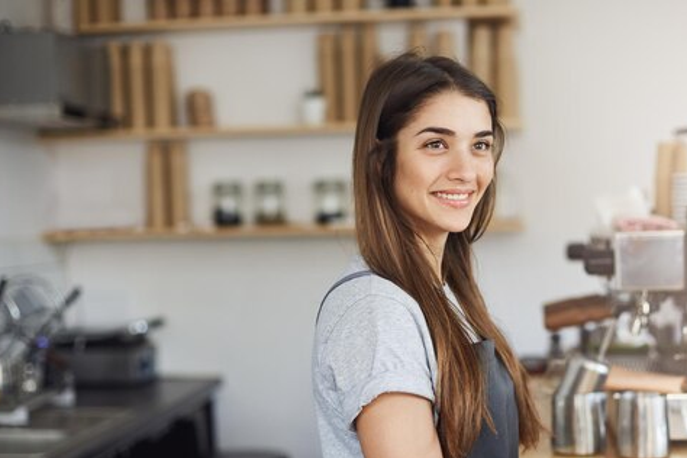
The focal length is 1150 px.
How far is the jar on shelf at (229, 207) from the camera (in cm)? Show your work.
Edges: (227, 181), (227, 227)
Actual size ≈ 17.3 cm
Size in pixels = 227 - 181 = 46 px
Distance from the camera = focal length * actual size / size in pixels = 1150 * 17.3 / 46 = 432.5 cm
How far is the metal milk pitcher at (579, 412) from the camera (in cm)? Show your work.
Edges: (581, 356), (576, 456)
Actual size ≈ 19.4 cm
Size in pixels = sqrt((581 - 576)^2 + (456 - 356)^2) = 100 px
Distance from the camera = focal length * actual size / size in pixels = 1150 * 19.4 / 100 = 223.1 cm
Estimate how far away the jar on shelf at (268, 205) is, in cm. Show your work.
Edges: (270, 180), (270, 225)
Actual size ≈ 16.9 cm
Size in pixels = 225 - 180 = 45 px
Distance from the camera = focal length * actual size / size in pixels = 1150 * 16.9 / 45 = 431.9 cm
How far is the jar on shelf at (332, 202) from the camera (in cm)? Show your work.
Edges: (330, 178), (330, 224)
Actual size ≈ 17.0 cm
Size in pixels = 224 - 178 = 46 px
Distance from the camera = focal length * actual size / size in pixels = 1150 * 17.0 / 46 = 425.0 cm
